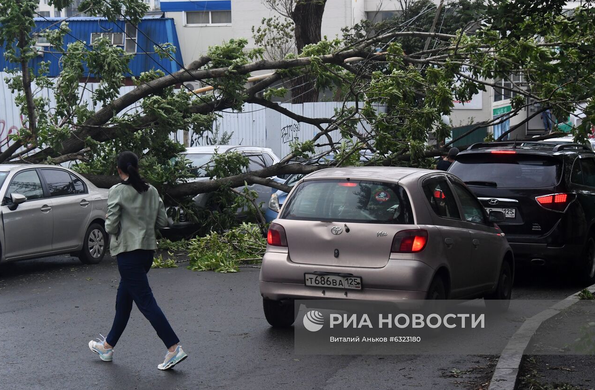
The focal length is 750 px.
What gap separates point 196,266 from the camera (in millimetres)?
11887

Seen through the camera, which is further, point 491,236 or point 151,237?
point 491,236

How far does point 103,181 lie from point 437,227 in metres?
8.87

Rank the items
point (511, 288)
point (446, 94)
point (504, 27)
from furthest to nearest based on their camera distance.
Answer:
point (446, 94), point (511, 288), point (504, 27)

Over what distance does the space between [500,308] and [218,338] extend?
10.7 feet

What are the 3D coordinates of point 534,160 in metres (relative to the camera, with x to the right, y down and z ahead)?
(3.11, -0.45, 9.92)

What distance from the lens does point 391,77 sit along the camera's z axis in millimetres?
13340

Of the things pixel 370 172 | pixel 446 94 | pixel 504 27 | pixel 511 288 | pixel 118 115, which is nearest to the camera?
pixel 504 27

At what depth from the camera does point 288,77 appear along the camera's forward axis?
49.2 feet

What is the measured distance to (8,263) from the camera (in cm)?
1244

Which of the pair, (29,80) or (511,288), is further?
(29,80)

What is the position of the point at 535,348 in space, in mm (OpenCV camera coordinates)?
(2103, 1359, 6670)

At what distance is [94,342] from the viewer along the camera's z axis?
6.50m

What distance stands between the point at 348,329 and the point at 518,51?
6.96 meters

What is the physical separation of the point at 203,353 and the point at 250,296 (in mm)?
2850

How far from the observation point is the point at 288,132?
85.8ft

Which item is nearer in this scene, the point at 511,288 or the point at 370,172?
the point at 370,172

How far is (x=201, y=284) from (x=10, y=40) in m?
5.85

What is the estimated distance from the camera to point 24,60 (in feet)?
42.8

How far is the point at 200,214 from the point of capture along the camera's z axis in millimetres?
14372

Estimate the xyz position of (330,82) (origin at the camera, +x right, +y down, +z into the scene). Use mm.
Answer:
(633, -2161, 14445)

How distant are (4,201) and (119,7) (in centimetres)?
541

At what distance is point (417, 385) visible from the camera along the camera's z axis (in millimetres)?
5752
